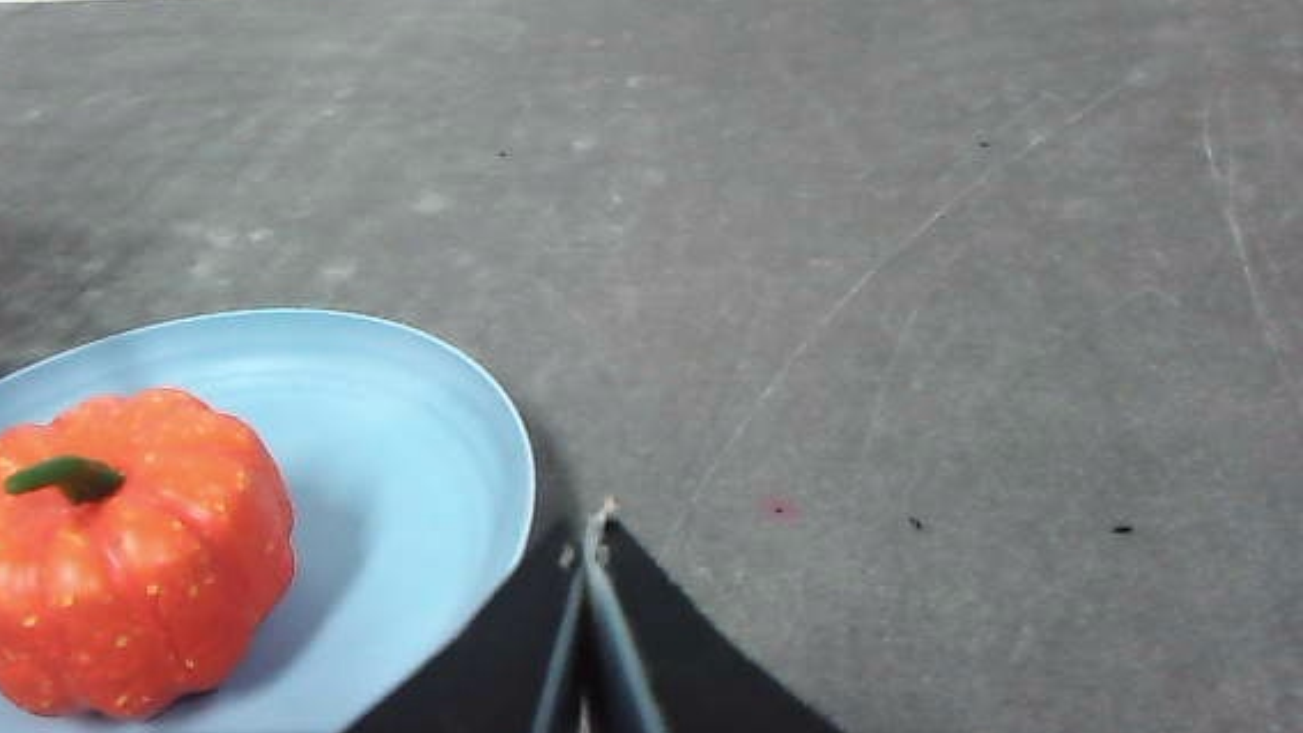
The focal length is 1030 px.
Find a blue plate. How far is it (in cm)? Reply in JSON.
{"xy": [405, 465], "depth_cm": 31.7}
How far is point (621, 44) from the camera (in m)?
0.620
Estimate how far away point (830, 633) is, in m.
0.259
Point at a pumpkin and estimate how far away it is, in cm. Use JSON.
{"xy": [109, 548], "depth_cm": 22.5}
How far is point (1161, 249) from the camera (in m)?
0.389
